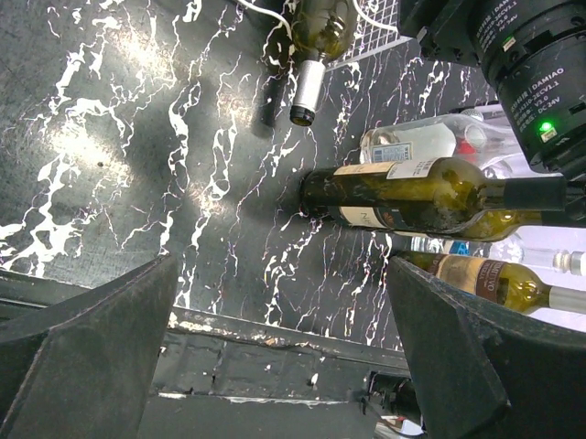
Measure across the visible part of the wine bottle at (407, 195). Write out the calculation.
True size ≈ 27.2 cm
Edge pixels: (302, 195), (565, 195)
Apparent size = 565 - 302 = 263 px
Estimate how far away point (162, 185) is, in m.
0.354
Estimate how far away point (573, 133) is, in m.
0.166
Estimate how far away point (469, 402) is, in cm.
8.5
